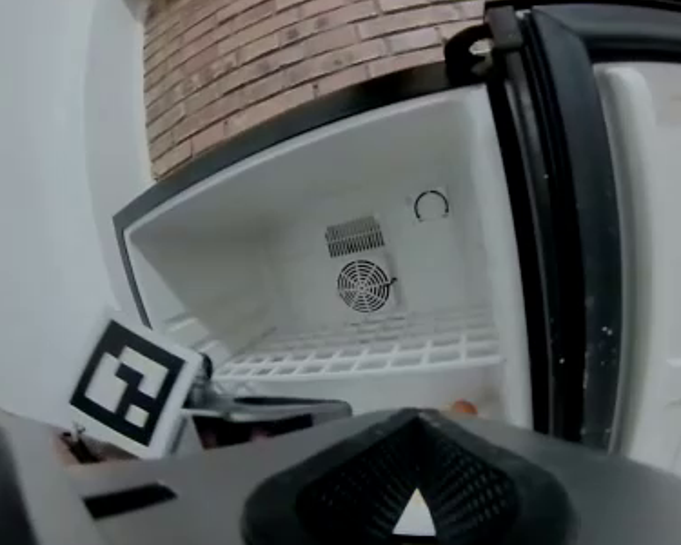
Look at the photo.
what depth is the spot at pixel (x=596, y=422) at
[m] 0.091
Along the viewing direction, how far away is the white-lined fridge at pixel (x=284, y=229)? [m] 0.454
